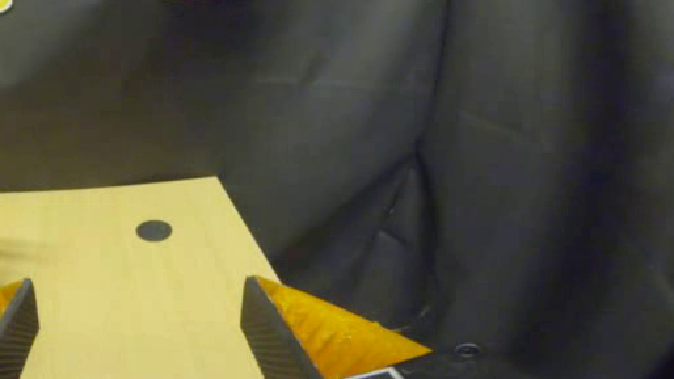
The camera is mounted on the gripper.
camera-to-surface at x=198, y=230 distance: 23.6 inches.
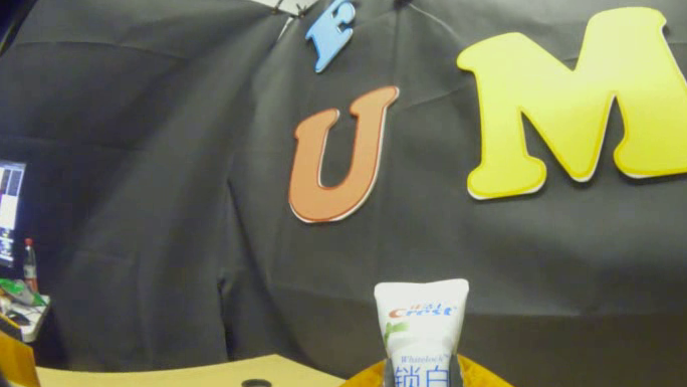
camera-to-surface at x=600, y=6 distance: 12.0 inches.
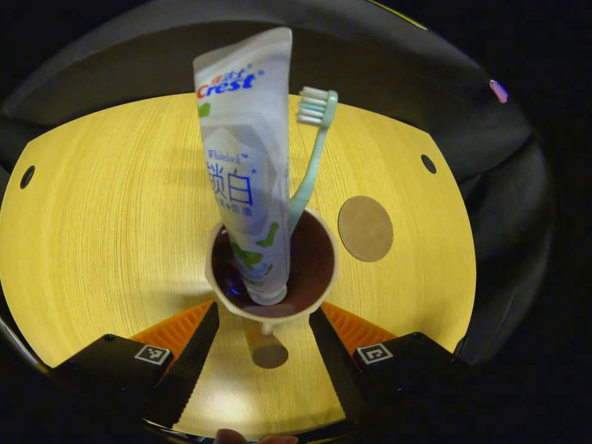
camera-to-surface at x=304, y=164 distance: 10.3 inches.
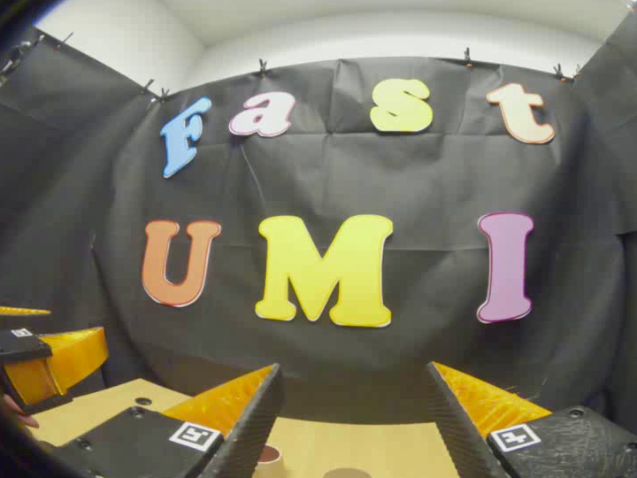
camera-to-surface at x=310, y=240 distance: 29.1 inches.
